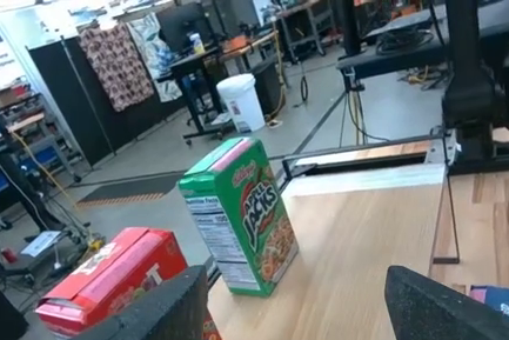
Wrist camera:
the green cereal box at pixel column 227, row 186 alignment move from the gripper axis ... Left: 3.8 cm and down: 2.4 cm.
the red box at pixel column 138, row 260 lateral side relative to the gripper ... Left.
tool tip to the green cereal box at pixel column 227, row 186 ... 19.0 cm.
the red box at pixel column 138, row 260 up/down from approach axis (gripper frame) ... Down: 3.9 cm.
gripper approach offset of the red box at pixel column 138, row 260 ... 8.9 cm.
